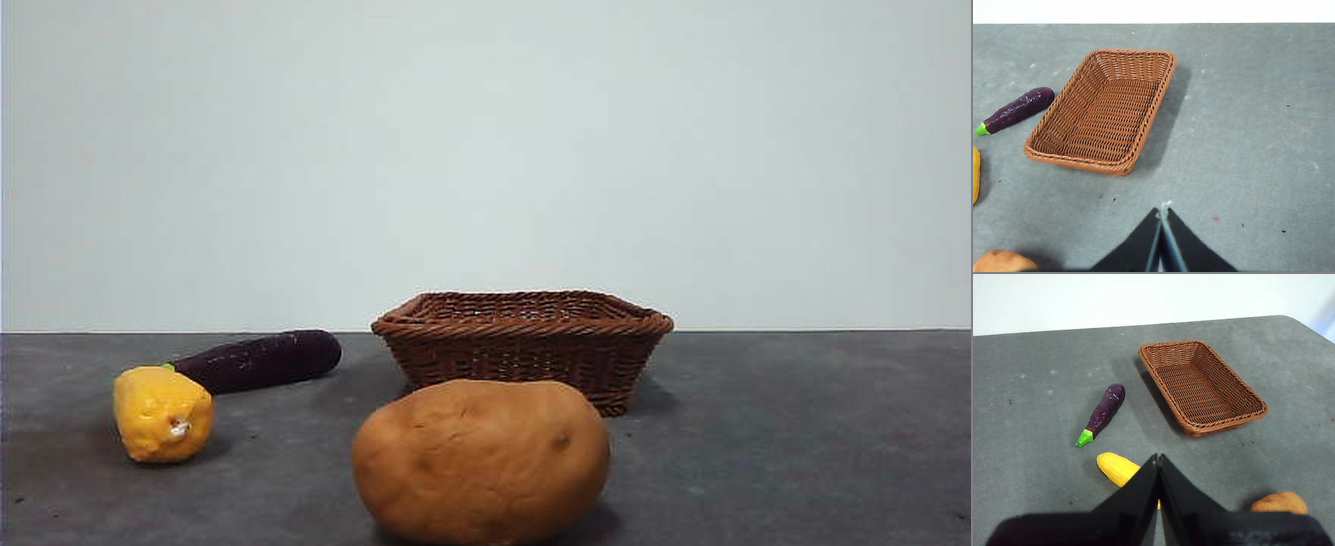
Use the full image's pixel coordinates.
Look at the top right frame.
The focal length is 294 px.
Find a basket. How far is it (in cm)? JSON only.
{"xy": [1104, 108], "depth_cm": 57.3}
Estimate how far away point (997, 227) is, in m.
0.455
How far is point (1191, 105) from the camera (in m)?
0.563
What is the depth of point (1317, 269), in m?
0.362
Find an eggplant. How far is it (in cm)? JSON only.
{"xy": [1016, 109], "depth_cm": 58.1}
